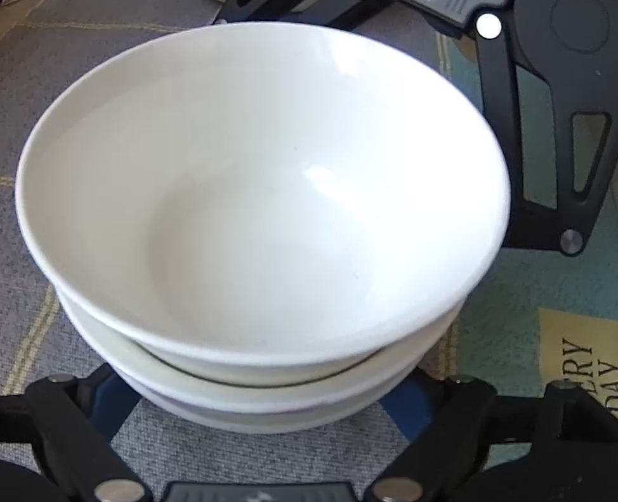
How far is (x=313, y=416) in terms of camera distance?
0.090 m

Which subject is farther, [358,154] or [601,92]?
[358,154]

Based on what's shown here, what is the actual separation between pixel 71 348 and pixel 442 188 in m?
0.138

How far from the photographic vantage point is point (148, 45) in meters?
0.120

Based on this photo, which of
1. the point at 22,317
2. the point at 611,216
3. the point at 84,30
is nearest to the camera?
the point at 22,317

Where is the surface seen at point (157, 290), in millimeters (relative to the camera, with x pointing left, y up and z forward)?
(39, -11, 119)

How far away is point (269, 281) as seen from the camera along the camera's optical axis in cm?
12.8

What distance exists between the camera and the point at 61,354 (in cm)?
15.5

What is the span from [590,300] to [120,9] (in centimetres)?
35.0

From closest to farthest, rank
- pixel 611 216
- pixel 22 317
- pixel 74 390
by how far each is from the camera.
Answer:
pixel 74 390
pixel 22 317
pixel 611 216

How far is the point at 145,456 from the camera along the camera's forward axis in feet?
0.461

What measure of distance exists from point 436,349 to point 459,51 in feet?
0.717

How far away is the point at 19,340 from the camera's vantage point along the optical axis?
0.155 metres

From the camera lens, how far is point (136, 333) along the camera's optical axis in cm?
7.0

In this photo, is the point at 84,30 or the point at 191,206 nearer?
the point at 191,206

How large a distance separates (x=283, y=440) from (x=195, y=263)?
68 mm

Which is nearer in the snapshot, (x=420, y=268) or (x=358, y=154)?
(x=420, y=268)

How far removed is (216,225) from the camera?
0.137 m

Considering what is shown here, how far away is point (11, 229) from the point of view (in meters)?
0.182

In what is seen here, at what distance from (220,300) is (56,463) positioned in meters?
0.065

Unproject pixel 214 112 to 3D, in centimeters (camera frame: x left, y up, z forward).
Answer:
(2.8, 4.2, 13.7)

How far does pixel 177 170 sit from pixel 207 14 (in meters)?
0.212

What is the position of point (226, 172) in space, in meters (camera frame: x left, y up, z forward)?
(0.025, 0.024, 0.144)
